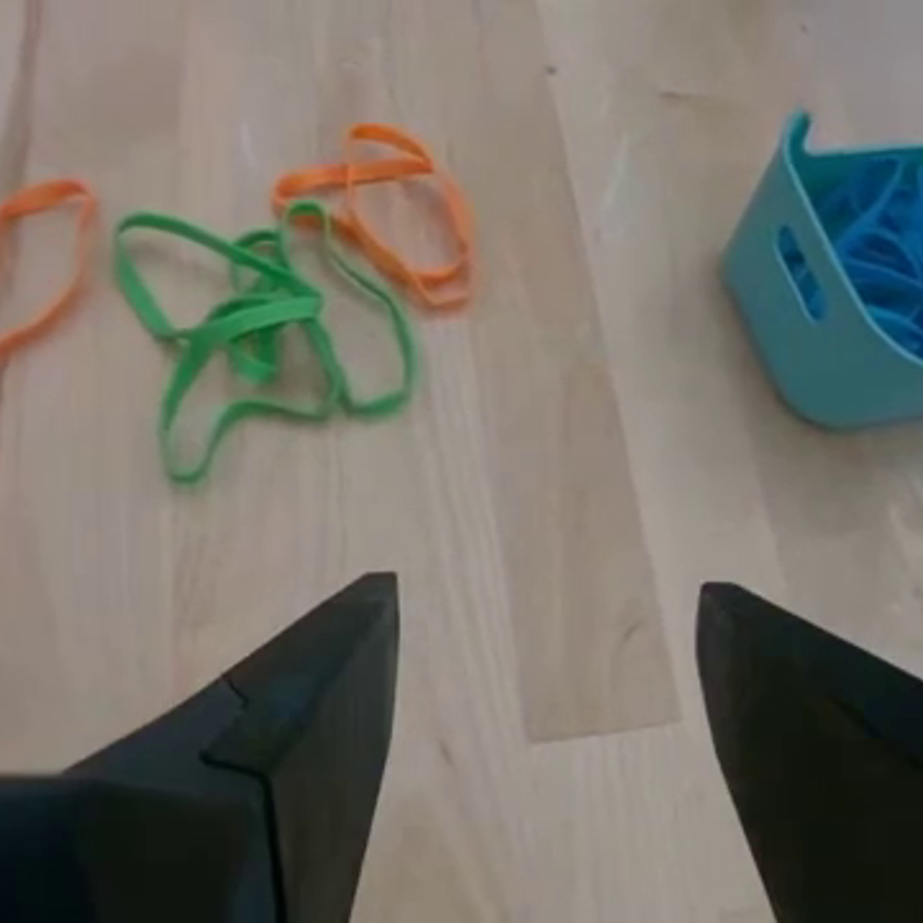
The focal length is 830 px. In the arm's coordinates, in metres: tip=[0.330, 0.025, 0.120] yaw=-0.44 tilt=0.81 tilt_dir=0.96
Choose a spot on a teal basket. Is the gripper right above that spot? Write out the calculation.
Teal basket: pixel (852, 383)
Where the gripper would land: (432, 733)
Error right in the picture ≈ 0.126 m
Error up in the picture ≈ 0.103 m
Picture right, in the arm's axes = (cos(yaw), sin(yaw)) = (cos(-0.44), sin(-0.44)) = (0.905, -0.426)
Picture up, in the arm's axes = (-sin(yaw), cos(yaw)) = (0.426, 0.905)
Move = error right * picture right + error up * picture up = 0.126 * (0.905, -0.426) + 0.103 * (0.426, 0.905) = (0.158, 0.040) m
New position = tip + move = (0.330, 0.025) + (0.158, 0.040) = (0.488, 0.065) m
Distance to move = sqrt(0.158^2 + 0.040^2) = 0.163 m
Lined up (within 0.02 m)? 0.163 >= 0.02, so no
